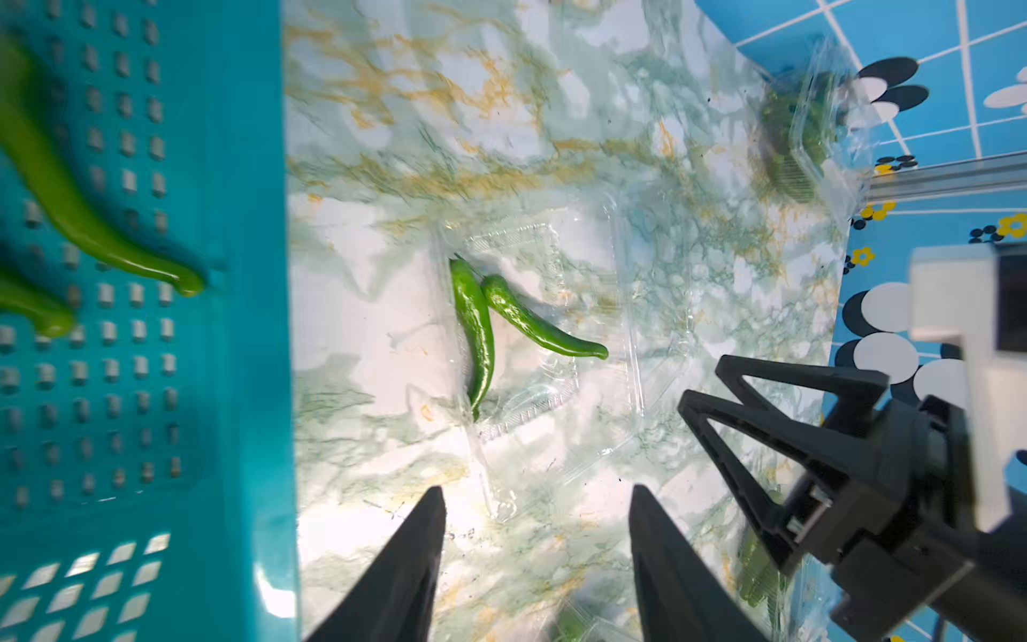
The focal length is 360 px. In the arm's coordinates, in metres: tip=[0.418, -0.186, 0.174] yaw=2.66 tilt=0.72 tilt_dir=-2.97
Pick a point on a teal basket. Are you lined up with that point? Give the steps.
Teal basket: at (147, 496)
Going straight down, the gripper lands at: (384, 377)
Error right in the image ≈ -0.107 m
Error up in the image ≈ -0.038 m
Image right, in the arm's axes = (cos(yaw), sin(yaw)) = (cos(2.66), sin(2.66)) = (-0.886, 0.463)
Image up, in the arm's axes = (-sin(yaw), cos(yaw)) = (-0.463, -0.886)
Move = error right × image right + error up × image up = -0.107 × (-0.886, 0.463) + (-0.038) × (-0.463, -0.886) = (0.112, -0.016) m
Goal = tip + move = (0.418, -0.186) + (0.112, -0.016) = (0.530, -0.202) m
Distance to move = √(0.112² + (-0.016)²) = 0.113 m
Lined up (within 0.02 m)? 0.113 ≥ 0.02, so no
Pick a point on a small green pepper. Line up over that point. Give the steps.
Small green pepper: at (539, 330)
Going straight down, the gripper lands at: (384, 377)
Error right in the image ≈ 0.107 m
Error up in the image ≈ 0.021 m
Image right, in the arm's axes = (cos(yaw), sin(yaw)) = (cos(2.66), sin(2.66)) = (-0.886, 0.463)
Image up, in the arm's axes = (-sin(yaw), cos(yaw)) = (-0.463, -0.886)
Move = error right × image right + error up × image up = 0.107 × (-0.886, 0.463) + 0.021 × (-0.463, -0.886) = (-0.105, 0.031) m
Goal = tip + move = (0.418, -0.186) + (-0.105, 0.031) = (0.313, -0.155) m
Distance to move = √((-0.105)² + 0.031²) = 0.109 m
Lined up before moving (within 0.02 m)? 0.109 ≥ 0.02, so no
